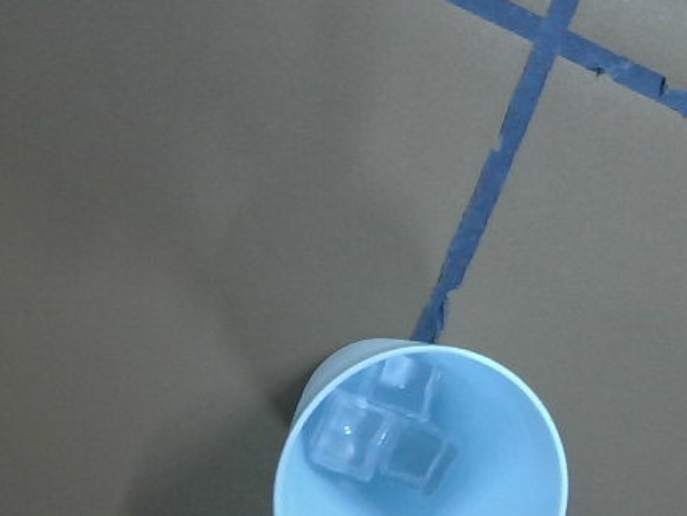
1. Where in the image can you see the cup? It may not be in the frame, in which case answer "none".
column 494, row 515
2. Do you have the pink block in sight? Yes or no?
No.
